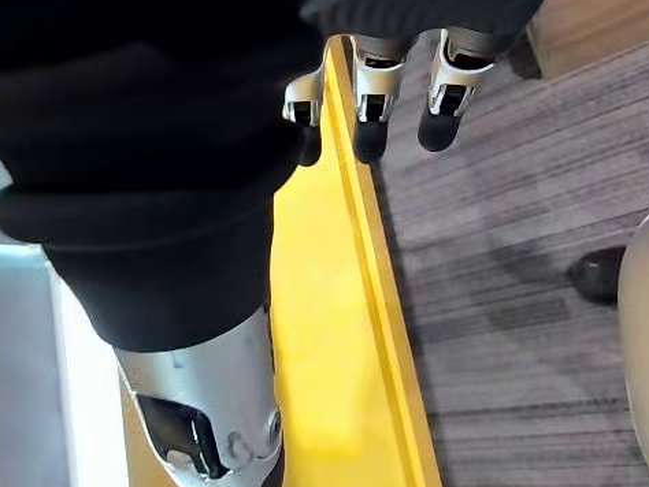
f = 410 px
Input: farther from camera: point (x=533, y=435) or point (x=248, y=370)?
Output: Point (x=533, y=435)
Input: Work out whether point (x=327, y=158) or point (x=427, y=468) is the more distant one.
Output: Point (x=327, y=158)
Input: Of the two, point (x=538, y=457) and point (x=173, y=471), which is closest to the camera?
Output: Point (x=173, y=471)
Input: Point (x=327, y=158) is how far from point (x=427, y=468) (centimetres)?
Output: Approximately 35.2 centimeters
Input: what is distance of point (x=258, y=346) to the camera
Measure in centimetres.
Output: Approximately 7.2 centimeters
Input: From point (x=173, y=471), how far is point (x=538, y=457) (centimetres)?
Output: Approximately 60.6 centimeters
